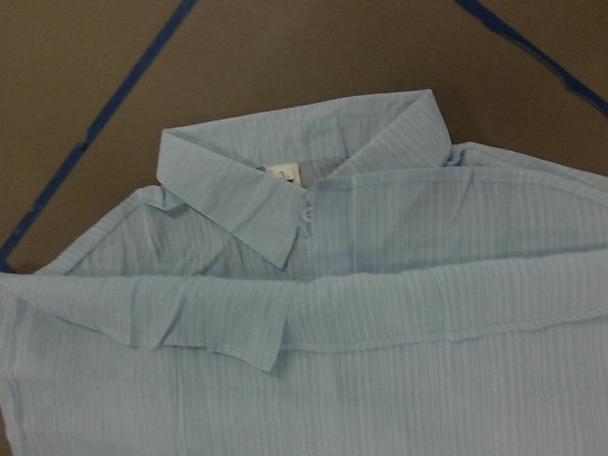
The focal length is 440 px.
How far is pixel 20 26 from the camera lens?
0.36 meters

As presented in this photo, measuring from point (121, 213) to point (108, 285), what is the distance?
0.06m

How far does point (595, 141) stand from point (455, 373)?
0.18 metres

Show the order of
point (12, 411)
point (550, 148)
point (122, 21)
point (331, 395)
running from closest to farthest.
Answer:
point (550, 148)
point (331, 395)
point (122, 21)
point (12, 411)

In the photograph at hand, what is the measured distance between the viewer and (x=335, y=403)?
0.33 metres

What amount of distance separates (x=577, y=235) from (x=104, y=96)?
366mm

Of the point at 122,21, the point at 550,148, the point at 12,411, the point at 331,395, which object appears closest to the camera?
the point at 550,148

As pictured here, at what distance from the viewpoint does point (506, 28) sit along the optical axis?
0.30 metres

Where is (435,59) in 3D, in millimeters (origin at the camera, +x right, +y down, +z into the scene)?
(92, -118, 311)

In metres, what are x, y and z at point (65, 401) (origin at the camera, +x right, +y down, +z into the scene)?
(-0.198, 0.144, 0.362)

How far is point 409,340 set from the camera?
31.6 centimetres

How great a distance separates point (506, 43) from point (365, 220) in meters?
0.16

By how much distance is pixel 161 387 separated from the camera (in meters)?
0.34

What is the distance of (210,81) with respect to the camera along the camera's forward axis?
0.34 m

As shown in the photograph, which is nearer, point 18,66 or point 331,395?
point 331,395

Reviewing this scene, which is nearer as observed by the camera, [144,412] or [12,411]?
[144,412]

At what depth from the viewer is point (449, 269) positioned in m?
0.31

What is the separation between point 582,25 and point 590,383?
0.24m

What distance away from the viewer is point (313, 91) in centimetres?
32.5

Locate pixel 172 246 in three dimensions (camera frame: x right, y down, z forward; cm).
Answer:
(-10.4, 1.6, 34.3)

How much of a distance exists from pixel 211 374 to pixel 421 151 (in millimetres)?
229

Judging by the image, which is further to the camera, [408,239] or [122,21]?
[122,21]

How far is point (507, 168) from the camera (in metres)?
0.30
